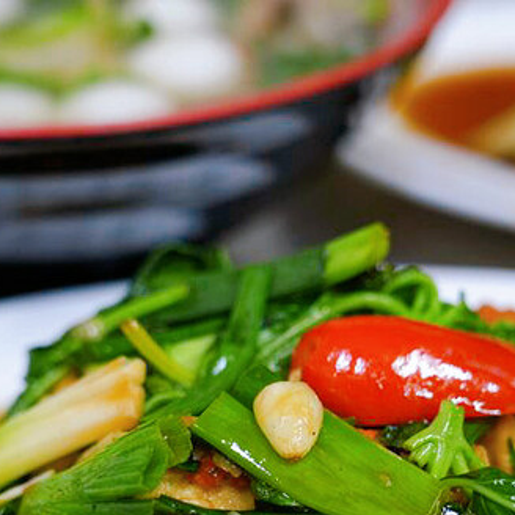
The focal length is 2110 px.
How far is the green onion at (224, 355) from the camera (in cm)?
44.9
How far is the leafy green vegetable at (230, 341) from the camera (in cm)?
44.9
